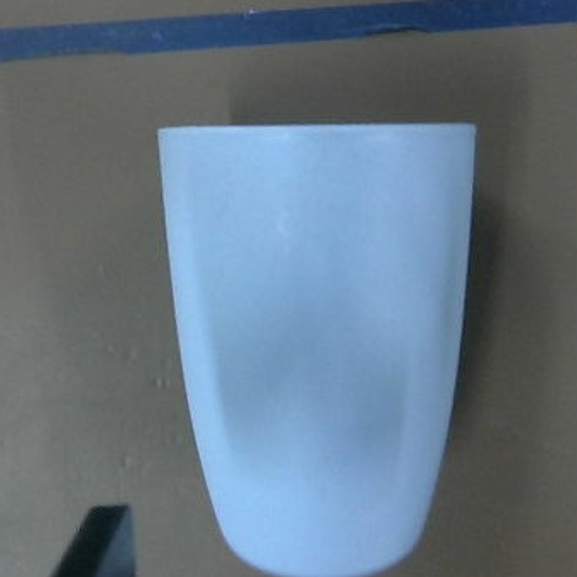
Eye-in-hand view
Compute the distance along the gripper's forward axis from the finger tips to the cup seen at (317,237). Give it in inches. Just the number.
1.1
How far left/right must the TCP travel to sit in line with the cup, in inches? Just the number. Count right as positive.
-0.4
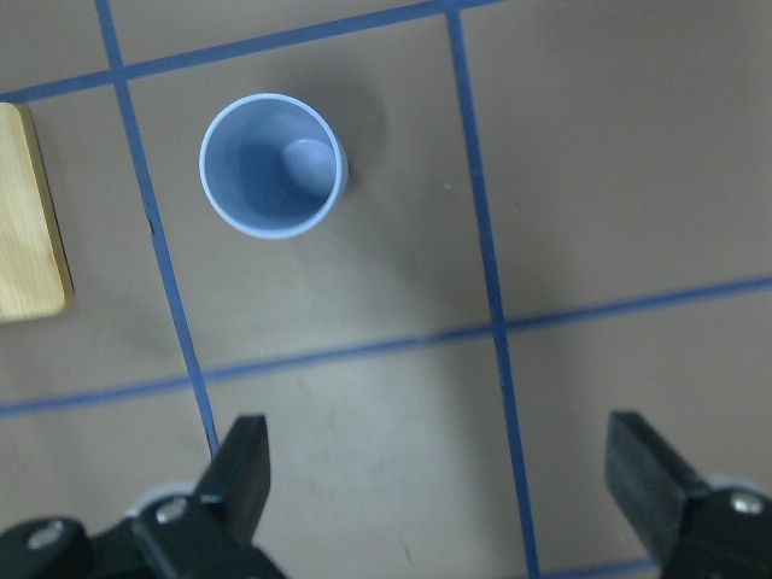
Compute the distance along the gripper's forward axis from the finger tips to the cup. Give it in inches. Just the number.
10.1
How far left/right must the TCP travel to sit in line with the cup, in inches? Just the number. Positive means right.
-4.1
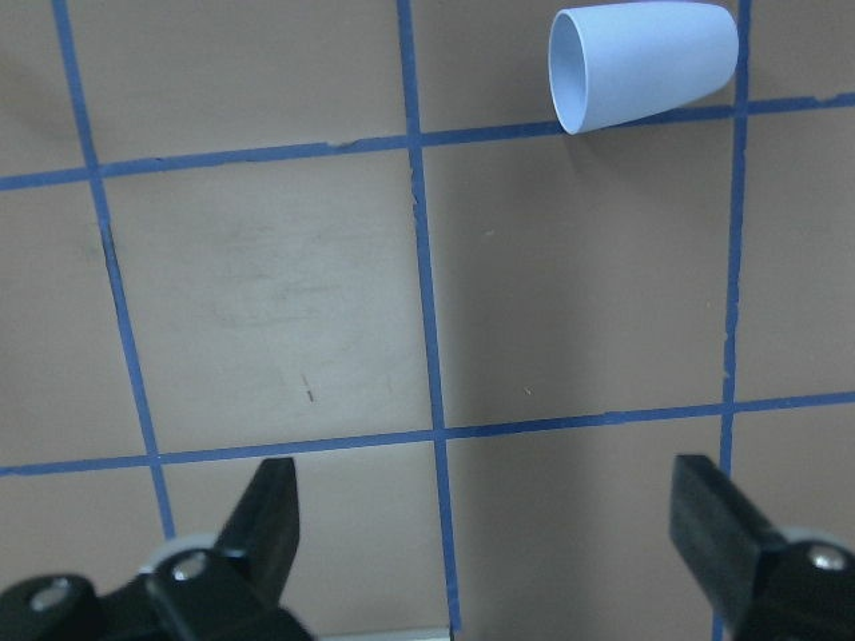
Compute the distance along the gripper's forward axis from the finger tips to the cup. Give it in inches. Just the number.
10.6
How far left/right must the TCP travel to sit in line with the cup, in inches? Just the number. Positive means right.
4.1
